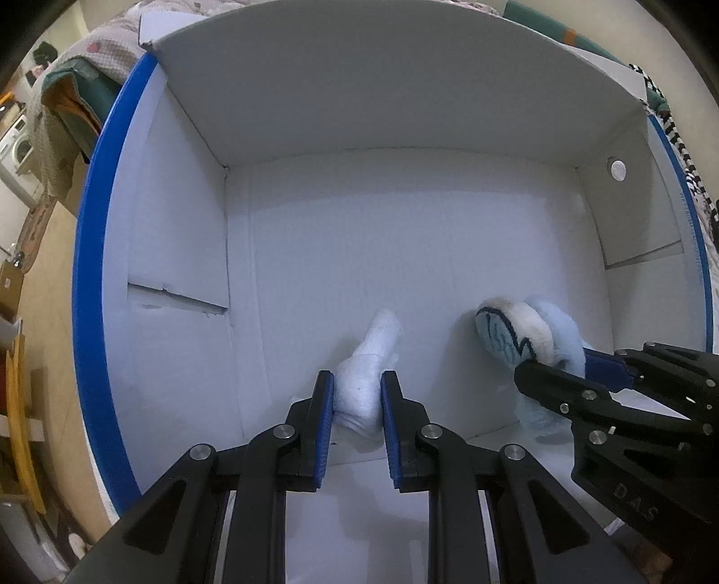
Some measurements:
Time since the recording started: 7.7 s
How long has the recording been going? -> It has been going for 7.7 seconds.
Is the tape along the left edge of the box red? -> No, it's blue.
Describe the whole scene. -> A wrist-camera view looks into an open white box with blue edges, where a white fabric bundle sits between the near gripper's jaws and a second black arm at the right is at a light blue and white bundle. Around the box there are glimpses of a room, with patterned fabric behind it and a tan floor and a white front-loading machine to the left.
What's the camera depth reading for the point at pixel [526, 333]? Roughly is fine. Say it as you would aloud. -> twelve centimetres
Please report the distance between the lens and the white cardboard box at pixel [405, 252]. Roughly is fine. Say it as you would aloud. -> seventeen centimetres
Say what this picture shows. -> Black robot grippers are reaching into an open white box that has small, soft pieces of rolled or bundled fabric in it.
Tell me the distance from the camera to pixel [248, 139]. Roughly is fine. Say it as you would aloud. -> fifteen centimetres
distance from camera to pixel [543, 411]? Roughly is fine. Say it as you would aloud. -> eleven centimetres
